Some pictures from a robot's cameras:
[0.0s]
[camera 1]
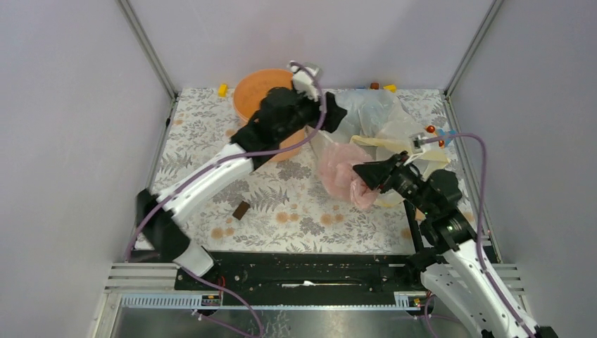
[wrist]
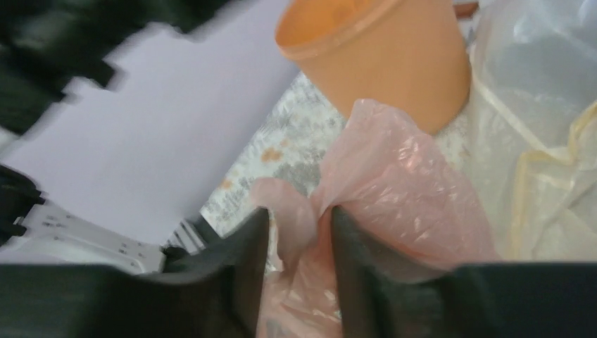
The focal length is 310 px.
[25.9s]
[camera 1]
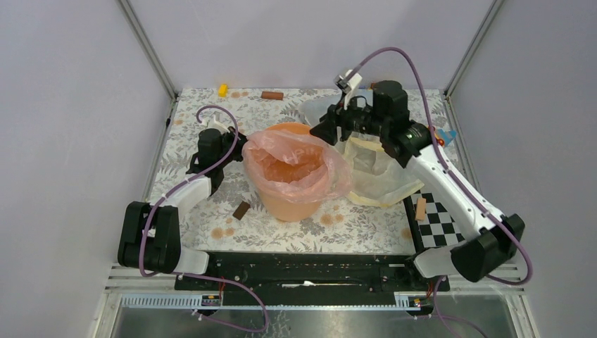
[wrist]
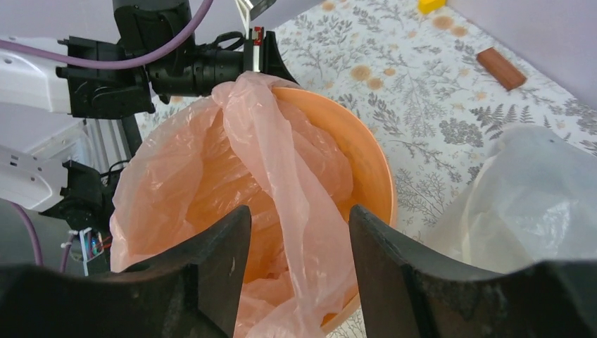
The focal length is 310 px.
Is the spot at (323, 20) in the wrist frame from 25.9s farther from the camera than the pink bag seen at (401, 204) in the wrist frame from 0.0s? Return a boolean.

true

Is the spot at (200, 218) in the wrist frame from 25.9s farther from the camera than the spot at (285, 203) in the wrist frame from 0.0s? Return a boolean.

true

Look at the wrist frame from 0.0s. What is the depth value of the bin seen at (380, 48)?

14.1 in

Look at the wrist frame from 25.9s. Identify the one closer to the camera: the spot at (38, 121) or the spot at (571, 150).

the spot at (571, 150)

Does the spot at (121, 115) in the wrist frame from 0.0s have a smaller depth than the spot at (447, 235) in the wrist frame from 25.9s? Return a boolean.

false

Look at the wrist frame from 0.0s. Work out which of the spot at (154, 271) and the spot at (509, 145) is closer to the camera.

the spot at (509, 145)

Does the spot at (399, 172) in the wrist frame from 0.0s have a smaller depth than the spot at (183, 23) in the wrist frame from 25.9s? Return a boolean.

true

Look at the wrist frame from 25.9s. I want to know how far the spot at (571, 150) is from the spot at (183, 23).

17.2 in

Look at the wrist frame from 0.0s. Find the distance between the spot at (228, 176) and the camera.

33.1 in

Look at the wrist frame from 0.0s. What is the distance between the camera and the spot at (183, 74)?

30.2 in

